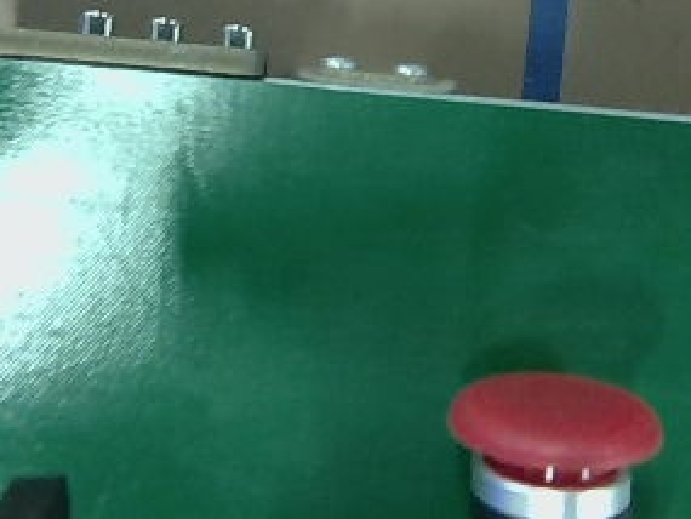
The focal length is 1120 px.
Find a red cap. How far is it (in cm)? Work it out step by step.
Position in the image: (554, 430)
Edges: (449, 413), (660, 444)
Span in the image = sqrt((660 - 449)**2 + (444 - 413)**2) = 213 px
Actual span ~ 4.1 cm
Distance = focal length * actual span / span in the image = 1120 * 4.1 / 213 = 21.6 cm
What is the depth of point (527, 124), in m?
0.228
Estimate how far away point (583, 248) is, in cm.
23.0
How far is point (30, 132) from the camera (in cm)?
22.5
